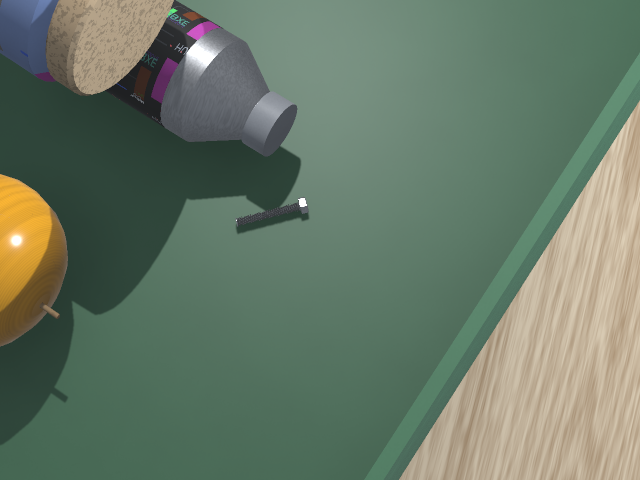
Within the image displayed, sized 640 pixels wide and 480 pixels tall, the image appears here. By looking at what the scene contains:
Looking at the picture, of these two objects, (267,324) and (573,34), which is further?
(573,34)

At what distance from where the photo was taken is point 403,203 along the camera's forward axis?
547mm

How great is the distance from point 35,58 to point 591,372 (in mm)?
298

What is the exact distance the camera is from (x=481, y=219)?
0.543 m

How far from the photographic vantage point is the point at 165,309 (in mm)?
530

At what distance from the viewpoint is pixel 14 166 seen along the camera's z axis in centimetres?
55.8

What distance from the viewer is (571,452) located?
0.506 meters

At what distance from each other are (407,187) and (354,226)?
1.37 inches

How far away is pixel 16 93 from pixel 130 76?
0.286 ft

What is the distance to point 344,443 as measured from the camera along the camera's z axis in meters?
0.506

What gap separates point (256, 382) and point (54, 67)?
176mm

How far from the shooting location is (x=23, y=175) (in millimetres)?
556

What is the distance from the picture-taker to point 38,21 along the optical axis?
44.1 cm

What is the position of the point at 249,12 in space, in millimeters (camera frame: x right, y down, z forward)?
(-39, -125, 586)

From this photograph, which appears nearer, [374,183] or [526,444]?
[526,444]

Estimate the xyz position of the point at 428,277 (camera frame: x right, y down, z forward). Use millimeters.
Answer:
(54, 19, 533)
